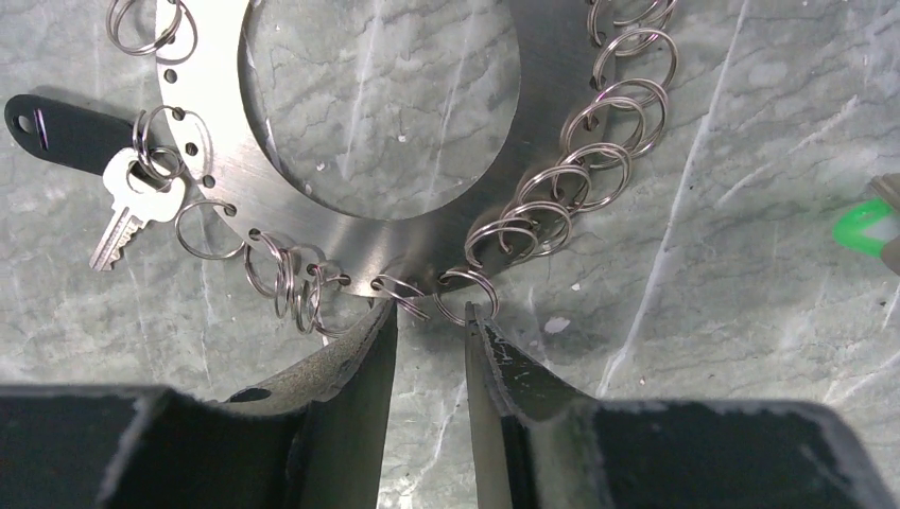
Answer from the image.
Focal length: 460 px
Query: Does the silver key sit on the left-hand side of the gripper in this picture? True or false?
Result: True.
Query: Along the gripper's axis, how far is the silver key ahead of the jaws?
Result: Approx. 0.03 meters.
